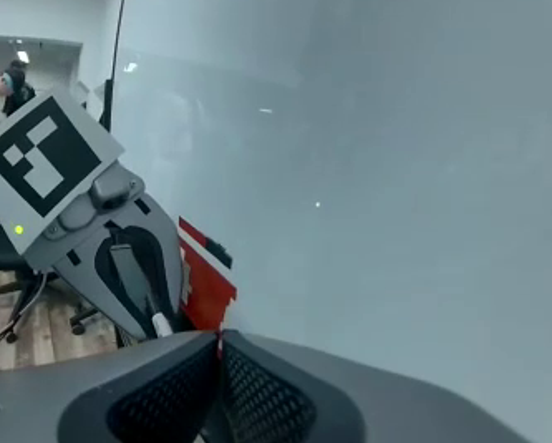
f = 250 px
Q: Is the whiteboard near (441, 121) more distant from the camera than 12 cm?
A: No
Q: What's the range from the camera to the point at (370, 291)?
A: 11.2 cm
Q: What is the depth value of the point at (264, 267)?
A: 16.2 cm
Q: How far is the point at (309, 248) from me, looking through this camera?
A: 13.6 cm
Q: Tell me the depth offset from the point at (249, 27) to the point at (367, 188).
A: -3.7 cm
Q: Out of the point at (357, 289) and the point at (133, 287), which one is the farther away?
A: The point at (133, 287)
